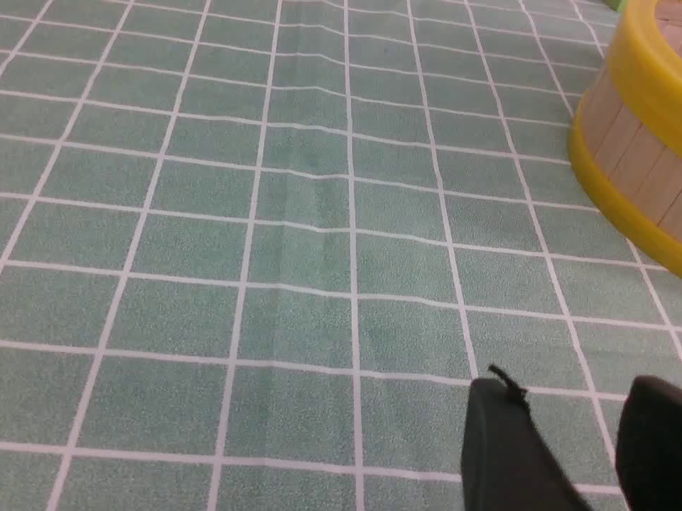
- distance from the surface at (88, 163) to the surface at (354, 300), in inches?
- Roughly 6.3 inches.
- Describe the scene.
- A green surface with pale grid lines fills most of the view. A round object with yellow rims and a tan, ribbed side is partly visible at the upper right. Two dark gripper fingers show at the lower right.
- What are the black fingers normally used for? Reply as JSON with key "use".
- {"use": "gripping objects"}
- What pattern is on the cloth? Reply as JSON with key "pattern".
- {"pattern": "grid"}
